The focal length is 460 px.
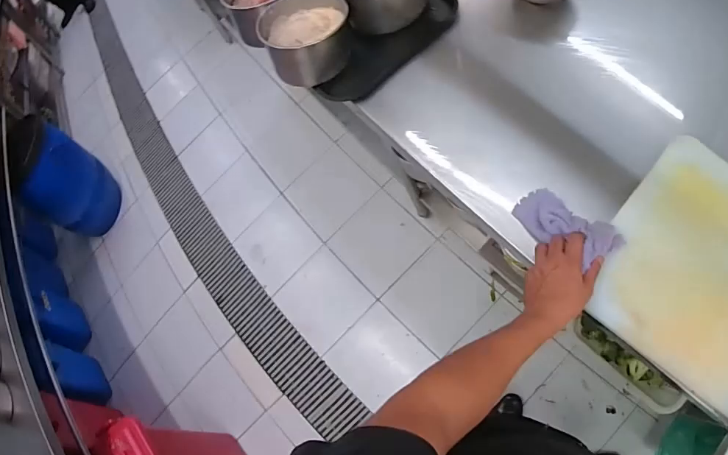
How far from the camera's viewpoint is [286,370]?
1590mm

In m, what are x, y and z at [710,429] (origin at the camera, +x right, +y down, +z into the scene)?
(0.651, 0.451, 0.655)

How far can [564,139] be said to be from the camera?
0.726 m

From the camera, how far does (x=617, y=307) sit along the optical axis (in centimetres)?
57.4

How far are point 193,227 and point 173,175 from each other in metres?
0.359

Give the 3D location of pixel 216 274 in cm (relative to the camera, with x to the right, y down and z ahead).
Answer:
(-61.9, 20.5, 180.8)

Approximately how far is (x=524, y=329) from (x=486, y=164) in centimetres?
31.8

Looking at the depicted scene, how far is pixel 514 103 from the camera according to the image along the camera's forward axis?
776 millimetres

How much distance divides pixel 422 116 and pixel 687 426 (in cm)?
85.9

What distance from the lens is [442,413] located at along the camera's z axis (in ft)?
1.365

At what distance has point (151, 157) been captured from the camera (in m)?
2.215

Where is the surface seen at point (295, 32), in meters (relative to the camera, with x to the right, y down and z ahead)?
(-0.158, -0.387, 0.869)

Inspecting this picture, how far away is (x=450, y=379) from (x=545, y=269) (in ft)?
0.770

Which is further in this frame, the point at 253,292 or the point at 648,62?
the point at 253,292

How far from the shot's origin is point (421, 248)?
1.629 metres

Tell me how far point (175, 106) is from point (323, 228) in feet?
3.950

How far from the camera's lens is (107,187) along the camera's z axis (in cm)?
192.2

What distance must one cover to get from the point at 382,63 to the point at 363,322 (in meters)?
0.978

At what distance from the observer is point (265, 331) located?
1.670 m

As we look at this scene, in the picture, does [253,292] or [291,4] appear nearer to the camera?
[291,4]
